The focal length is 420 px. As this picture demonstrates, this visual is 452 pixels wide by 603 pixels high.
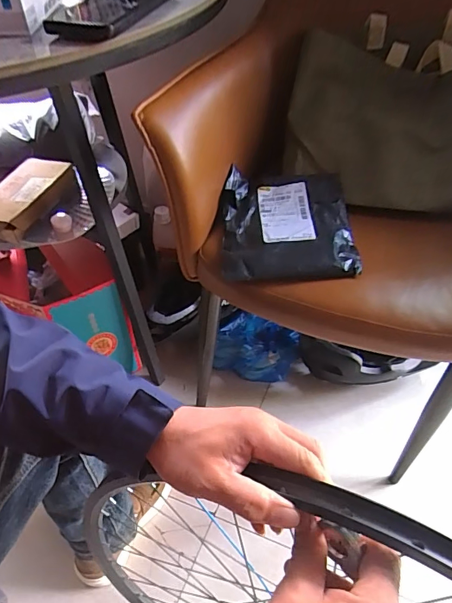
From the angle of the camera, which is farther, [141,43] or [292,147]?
[292,147]

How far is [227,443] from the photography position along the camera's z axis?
0.289 meters

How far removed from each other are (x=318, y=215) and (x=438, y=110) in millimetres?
241

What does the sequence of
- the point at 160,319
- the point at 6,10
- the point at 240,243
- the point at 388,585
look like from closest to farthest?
the point at 388,585
the point at 6,10
the point at 240,243
the point at 160,319

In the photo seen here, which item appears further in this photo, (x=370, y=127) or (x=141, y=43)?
(x=370, y=127)

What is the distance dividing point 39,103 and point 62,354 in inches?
28.96

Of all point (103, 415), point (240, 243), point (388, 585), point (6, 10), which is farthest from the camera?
point (240, 243)

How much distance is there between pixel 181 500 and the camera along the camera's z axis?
791mm

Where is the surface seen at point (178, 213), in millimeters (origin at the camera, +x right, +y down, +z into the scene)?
(-71, -115, 644)

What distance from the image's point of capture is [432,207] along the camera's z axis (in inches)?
28.06

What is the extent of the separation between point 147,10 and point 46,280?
57.0 centimetres

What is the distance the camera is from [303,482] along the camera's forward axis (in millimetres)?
291

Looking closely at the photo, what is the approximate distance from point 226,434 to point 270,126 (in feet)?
1.964

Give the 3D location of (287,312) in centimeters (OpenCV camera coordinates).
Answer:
(8.4, 2.4, 61.5)

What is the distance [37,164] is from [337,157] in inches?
21.03

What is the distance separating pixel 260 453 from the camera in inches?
11.62

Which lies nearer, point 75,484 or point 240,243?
point 75,484

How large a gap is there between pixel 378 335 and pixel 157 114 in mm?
407

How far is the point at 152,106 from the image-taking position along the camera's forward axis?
1.974 ft

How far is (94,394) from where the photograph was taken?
31.4 cm

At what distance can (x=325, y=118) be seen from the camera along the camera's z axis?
2.474ft

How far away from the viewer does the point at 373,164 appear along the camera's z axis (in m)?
0.751

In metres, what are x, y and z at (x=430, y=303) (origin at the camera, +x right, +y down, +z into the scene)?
(0.275, 0.013, 0.608)
